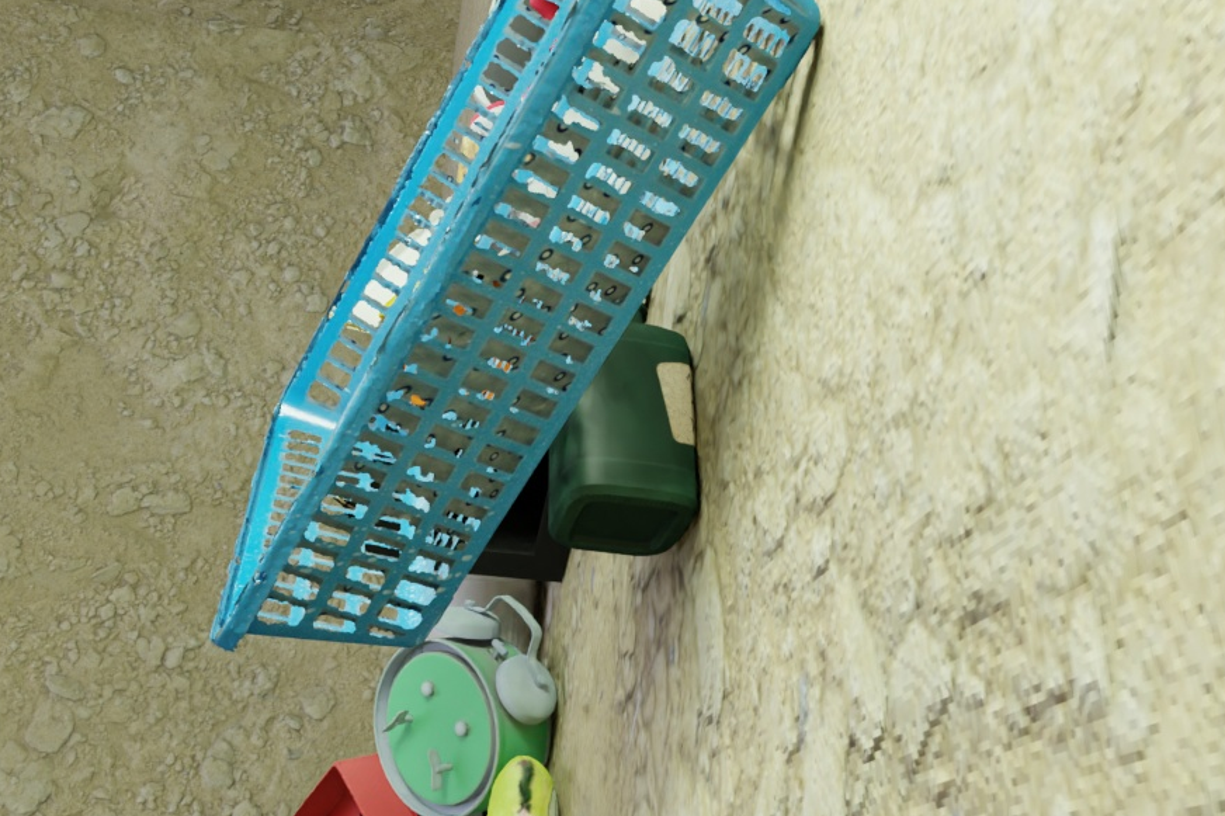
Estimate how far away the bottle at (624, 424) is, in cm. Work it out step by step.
Edge pixels: (634, 322), (632, 555)
Real size ≈ 10.9 cm
Size in the image = √((634 − 632)² + (555 − 322)²) = 233 px
Focal length ≈ 1290 px
Depth = focal length × real size / size in the image = 1290 × 10.9 / 233 = 60.3 cm
